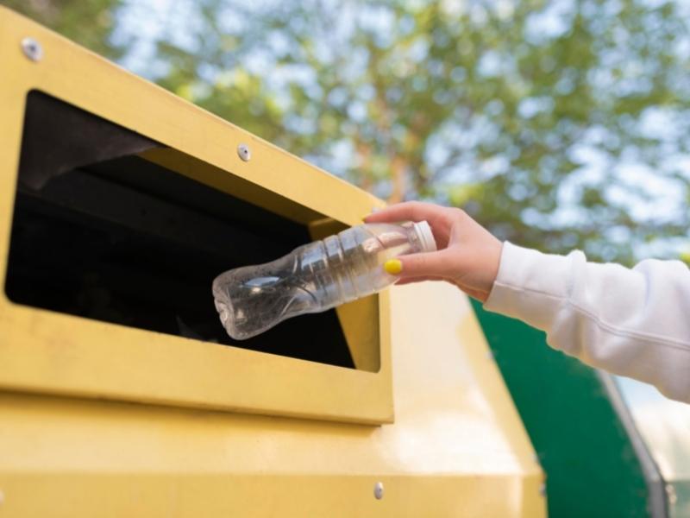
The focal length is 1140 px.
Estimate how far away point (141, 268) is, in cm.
108.3
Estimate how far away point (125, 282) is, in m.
1.093
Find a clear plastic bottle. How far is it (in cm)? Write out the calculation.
Location: (315, 276)
Edge pixels: (218, 312), (430, 231)
Span in the image = √((430 − 218)² + (312 − 231)²) = 227 px
Real span ≈ 19.5 cm
Distance from the camera = focal length × real span / span in the image = 1140 × 19.5 / 227 = 97.9 cm
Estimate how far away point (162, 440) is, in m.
0.762
